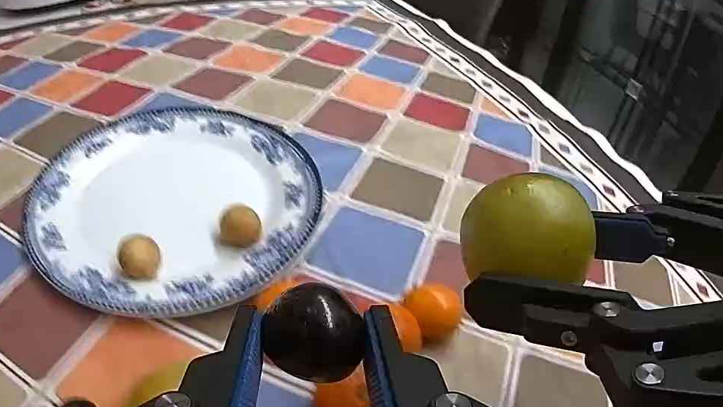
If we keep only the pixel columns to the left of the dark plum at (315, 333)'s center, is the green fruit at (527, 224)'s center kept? No
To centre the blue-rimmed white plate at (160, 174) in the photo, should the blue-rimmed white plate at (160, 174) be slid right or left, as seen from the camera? Right
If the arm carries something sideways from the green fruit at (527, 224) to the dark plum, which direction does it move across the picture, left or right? Left
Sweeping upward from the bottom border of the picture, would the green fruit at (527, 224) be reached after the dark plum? Yes
